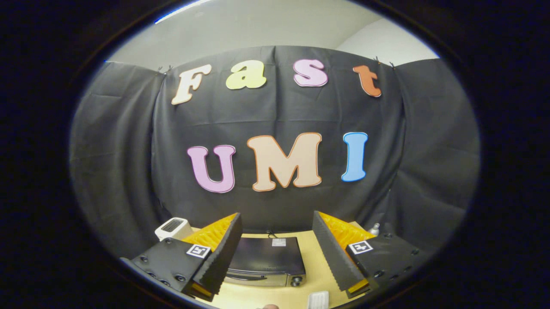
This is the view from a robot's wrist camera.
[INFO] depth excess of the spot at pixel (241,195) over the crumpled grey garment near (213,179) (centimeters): Not in the image.
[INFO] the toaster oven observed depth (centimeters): 33.2
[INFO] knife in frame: Nope.
